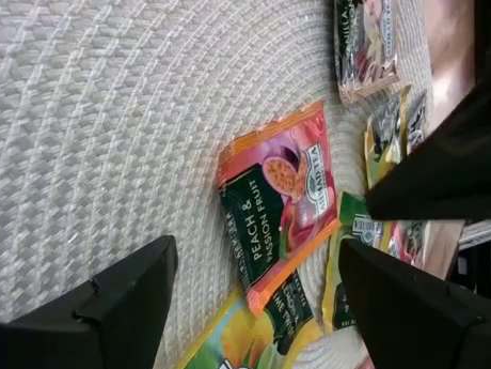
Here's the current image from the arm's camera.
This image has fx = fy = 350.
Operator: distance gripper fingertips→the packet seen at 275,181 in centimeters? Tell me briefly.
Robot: 3.3 centimeters from the fingertips.
